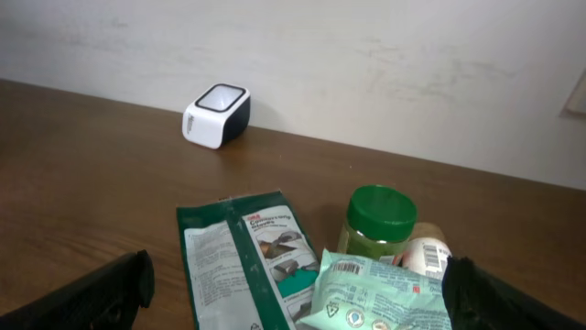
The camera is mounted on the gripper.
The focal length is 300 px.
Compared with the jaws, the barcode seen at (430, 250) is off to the right.
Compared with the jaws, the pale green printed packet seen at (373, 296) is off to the right.
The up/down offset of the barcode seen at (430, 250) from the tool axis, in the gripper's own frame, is 5.1 in down.
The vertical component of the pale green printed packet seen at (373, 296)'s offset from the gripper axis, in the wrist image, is 4.7 in down.
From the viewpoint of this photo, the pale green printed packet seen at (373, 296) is 9.2 in away.
